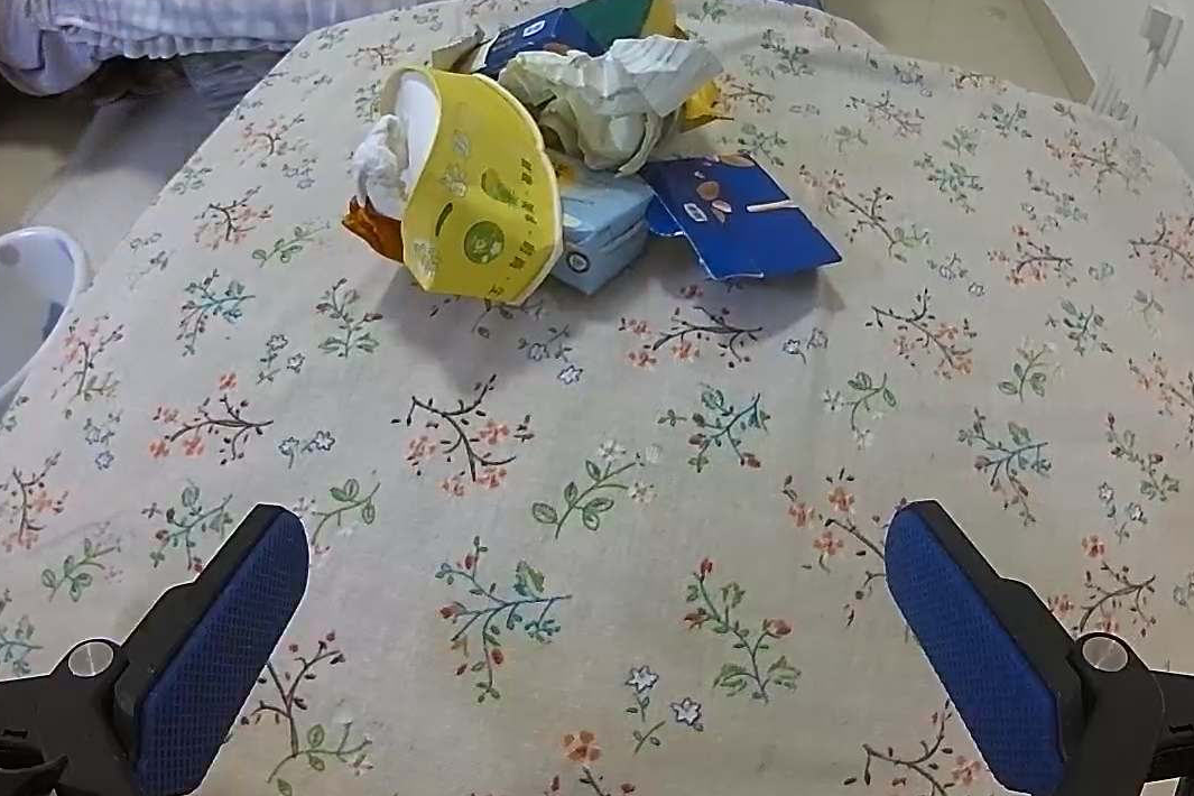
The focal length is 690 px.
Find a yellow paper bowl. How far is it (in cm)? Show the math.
Position in the image: (481, 219)
Endpoints: (457, 74), (492, 300)
Apparent span = sqrt((492 - 457)^2 + (300 - 74)^2) = 229 px
True span: about 9.3 cm
Distance = focal length * true span / apparent span = 690 * 9.3 / 229 = 28.0 cm
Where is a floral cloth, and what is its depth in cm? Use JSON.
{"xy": [599, 700], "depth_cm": 19.1}
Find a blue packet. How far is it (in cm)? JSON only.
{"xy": [742, 224], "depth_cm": 30.9}
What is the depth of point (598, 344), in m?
0.292
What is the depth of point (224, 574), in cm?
8.3
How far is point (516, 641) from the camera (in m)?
0.206
